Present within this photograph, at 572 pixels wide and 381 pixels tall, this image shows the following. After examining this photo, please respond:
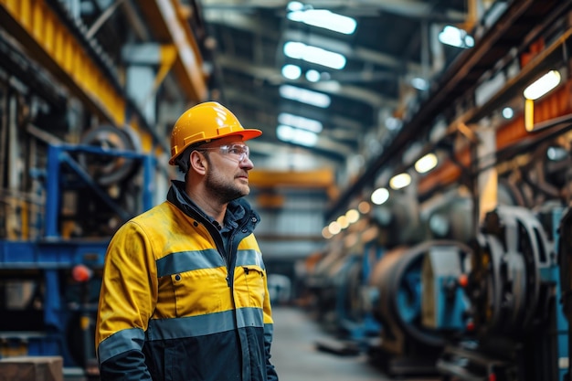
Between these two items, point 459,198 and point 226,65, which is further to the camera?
point 226,65

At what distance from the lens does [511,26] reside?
295 inches

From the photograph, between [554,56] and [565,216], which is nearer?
[565,216]

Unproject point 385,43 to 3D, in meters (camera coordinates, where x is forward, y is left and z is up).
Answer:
(18.48, -2.44, 3.63)

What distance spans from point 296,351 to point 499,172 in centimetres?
478

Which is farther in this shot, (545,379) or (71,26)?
(71,26)

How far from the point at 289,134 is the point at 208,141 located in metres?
27.3

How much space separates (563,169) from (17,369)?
8203 mm

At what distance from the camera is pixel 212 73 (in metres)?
18.6

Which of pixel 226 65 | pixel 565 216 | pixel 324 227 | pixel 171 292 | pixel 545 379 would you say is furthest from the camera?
pixel 324 227

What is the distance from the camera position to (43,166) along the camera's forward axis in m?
12.8

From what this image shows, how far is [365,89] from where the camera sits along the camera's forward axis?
21.9 m

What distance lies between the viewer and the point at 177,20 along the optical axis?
13109 millimetres

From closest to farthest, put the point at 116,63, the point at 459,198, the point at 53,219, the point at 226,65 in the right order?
the point at 53,219, the point at 459,198, the point at 116,63, the point at 226,65

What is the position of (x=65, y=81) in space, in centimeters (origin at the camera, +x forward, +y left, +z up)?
(874, 257, 127)

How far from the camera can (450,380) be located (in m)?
8.48

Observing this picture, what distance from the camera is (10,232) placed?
35.4 ft

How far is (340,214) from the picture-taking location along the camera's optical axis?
23500 mm

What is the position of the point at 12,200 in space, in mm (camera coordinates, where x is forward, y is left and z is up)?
(10898, 3976, -146)

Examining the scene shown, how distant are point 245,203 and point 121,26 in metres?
12.3

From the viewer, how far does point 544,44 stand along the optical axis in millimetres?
7484

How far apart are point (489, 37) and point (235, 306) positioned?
644 cm

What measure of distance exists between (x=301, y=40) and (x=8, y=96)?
9109 mm
